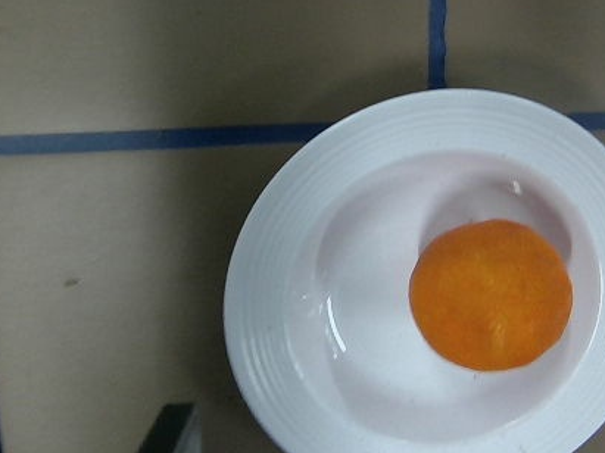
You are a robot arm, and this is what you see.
What's the camera depth reading for the orange at <487, 287>? Answer in inches. Roughly is fine. Answer in JSON. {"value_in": 12}
Is the separation between the plate at <340, 378> and the tool tip below 5.5 in? Answer in JSON. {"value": false}
